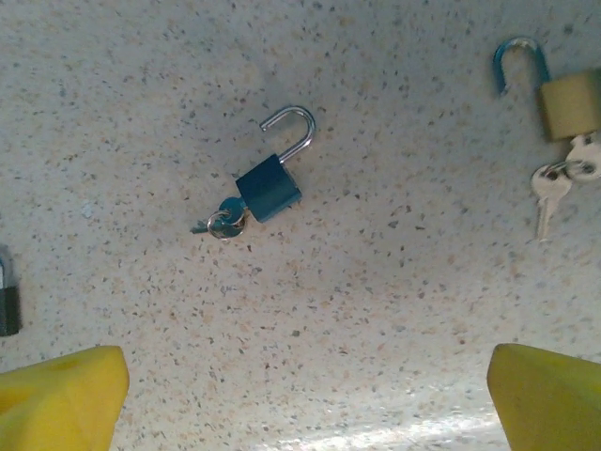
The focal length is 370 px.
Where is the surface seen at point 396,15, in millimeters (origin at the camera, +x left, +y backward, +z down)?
(-45, -172, -101)

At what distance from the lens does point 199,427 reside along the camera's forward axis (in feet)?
0.632

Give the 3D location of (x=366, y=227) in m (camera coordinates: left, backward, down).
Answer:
(-0.031, -0.174, -0.001)

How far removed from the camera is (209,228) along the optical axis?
0.623ft

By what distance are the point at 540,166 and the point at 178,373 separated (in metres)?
0.202

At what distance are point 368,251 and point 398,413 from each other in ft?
0.252

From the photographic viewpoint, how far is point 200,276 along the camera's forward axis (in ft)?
0.634

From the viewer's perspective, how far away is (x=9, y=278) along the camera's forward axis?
22.1 cm

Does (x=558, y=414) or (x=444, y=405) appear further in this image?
(x=444, y=405)

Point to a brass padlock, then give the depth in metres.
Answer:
(569, 103), 0.148 metres

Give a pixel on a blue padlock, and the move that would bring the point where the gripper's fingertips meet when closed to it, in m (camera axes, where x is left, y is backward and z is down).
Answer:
[269, 187], offset (0.016, -0.081, -0.054)

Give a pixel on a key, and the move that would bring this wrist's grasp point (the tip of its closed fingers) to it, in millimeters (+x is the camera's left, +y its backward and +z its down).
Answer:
(222, 222), offset (42, -94, -38)

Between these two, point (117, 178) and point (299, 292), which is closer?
point (299, 292)

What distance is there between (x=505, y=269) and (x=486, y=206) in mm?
29

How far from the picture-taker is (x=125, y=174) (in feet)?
0.667

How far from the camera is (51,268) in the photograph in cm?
21.4

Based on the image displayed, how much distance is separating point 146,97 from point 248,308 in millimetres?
128

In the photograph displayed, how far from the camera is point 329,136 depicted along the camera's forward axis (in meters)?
0.179

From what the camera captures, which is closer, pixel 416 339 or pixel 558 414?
pixel 558 414

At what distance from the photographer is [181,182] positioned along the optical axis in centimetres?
19.6
